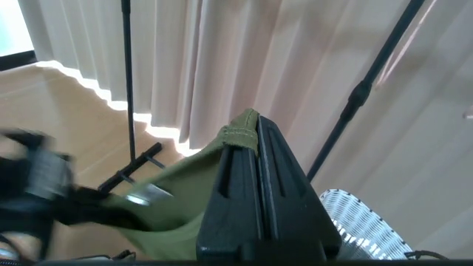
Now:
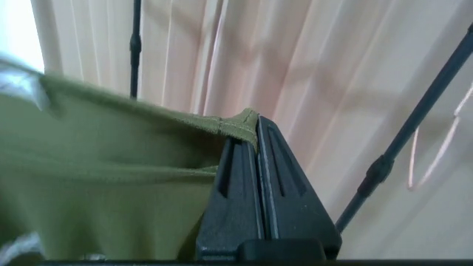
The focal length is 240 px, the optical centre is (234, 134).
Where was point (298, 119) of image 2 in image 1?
[289, 61]
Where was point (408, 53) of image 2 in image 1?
out of view
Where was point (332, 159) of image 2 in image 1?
[321, 99]
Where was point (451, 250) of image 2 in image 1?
[423, 174]
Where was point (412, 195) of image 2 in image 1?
[392, 128]
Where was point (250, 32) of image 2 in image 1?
out of view
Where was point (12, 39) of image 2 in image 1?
out of view
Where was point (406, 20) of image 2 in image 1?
out of view
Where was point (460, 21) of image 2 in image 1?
out of view
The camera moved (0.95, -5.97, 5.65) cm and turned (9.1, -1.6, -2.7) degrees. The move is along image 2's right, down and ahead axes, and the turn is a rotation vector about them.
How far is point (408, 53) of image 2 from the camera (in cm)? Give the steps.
Same point in image 1: out of view, so can't triangulate
Estimated depth ≈ 59.3 cm
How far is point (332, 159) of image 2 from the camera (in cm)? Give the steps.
Same point in image 1: (321, 99)
Lens distortion: small
With the camera's turn undone = (321, 99) rotated by (-9.1, 1.6, 2.7) degrees = (328, 141)
Parallax in y = 141 - 159 = -18 px
Pixels from centre = 141 - 134 = 7 px
Depth = (focal length * move down - pixels from centre * move ahead) / parallax = (240 * (-5.97) - 7 * 5.65) / (-18) = (-1432.8 - 39.55) / (-18) = -1472.35 / (-18) = 81.8 cm
